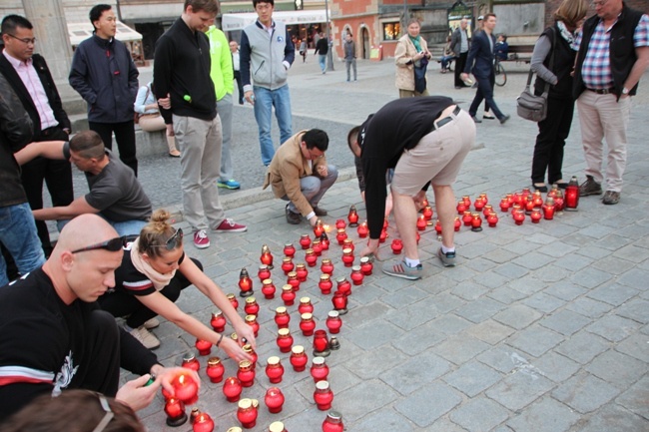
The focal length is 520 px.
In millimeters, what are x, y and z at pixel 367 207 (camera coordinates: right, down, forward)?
(353, -73, 4250)

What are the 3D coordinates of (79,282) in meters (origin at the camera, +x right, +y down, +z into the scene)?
(-0.98, 0.27, 2.09)

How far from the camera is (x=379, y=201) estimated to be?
13.7 feet

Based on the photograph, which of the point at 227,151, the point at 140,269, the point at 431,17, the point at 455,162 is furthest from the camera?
the point at 431,17

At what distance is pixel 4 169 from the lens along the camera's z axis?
3.70 metres

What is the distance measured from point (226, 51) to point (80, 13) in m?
29.8

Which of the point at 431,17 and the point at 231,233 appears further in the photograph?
the point at 431,17

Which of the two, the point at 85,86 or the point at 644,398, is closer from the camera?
the point at 644,398

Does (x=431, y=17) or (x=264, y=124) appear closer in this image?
(x=264, y=124)

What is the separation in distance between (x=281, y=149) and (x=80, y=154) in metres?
2.24

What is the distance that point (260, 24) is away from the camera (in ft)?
23.4

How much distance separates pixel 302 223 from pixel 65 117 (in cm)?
267

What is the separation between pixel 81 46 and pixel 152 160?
11.7 feet

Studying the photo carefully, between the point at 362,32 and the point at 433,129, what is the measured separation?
31623 mm

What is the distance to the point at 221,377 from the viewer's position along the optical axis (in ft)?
10.4

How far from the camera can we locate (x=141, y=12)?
3738 centimetres

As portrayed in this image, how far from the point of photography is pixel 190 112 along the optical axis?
509cm

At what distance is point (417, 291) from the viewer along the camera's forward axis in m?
4.11

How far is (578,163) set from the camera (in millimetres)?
7176

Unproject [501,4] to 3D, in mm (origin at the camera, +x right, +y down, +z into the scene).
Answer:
(7351, -8780, 21703)

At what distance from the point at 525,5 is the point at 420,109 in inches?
806

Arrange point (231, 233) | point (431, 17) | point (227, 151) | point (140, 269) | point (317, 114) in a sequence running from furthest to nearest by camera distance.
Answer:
point (431, 17), point (317, 114), point (227, 151), point (231, 233), point (140, 269)

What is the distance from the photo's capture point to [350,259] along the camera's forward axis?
4.61 metres
